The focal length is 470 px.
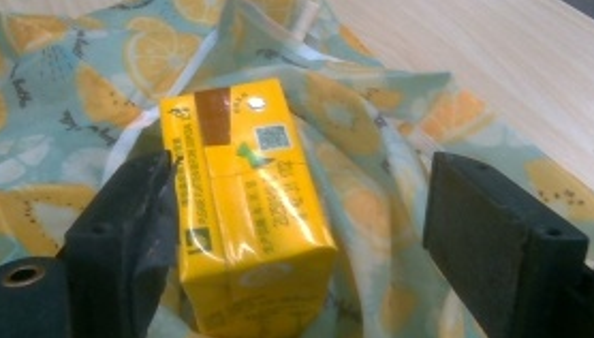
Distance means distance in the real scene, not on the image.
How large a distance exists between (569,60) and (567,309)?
0.324m

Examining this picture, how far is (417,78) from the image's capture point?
0.202 metres

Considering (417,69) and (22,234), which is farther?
(417,69)

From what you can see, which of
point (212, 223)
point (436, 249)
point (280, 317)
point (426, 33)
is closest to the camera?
point (436, 249)

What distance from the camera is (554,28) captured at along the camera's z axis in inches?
14.30

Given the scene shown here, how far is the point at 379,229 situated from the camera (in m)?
0.183

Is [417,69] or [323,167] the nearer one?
[323,167]

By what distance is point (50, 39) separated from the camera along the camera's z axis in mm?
212

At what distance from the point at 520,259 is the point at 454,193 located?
0.84 inches

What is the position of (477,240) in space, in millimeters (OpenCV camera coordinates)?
(32, 13, 87)

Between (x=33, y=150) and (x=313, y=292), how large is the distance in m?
0.128

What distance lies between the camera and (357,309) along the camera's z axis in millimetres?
177

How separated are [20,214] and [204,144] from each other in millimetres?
59

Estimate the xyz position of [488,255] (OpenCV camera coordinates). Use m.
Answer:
(0.033, 0.015, 0.084)

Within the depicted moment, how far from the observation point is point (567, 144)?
0.975 ft

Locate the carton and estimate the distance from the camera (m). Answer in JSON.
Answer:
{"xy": [251, 206], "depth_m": 0.130}

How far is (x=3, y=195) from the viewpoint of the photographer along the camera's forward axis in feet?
0.448

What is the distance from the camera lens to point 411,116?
0.656 ft
